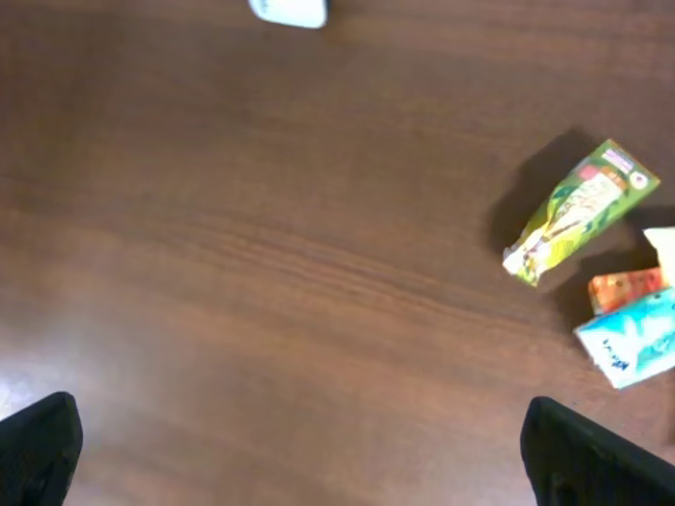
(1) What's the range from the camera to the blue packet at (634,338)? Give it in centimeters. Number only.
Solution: 36.9
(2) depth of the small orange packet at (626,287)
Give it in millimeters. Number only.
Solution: 401
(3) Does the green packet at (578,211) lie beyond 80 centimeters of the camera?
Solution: no
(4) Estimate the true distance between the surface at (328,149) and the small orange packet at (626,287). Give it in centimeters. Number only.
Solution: 30.3
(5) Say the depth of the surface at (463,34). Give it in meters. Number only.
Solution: 0.506
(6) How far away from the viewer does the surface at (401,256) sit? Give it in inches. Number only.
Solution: 18.0
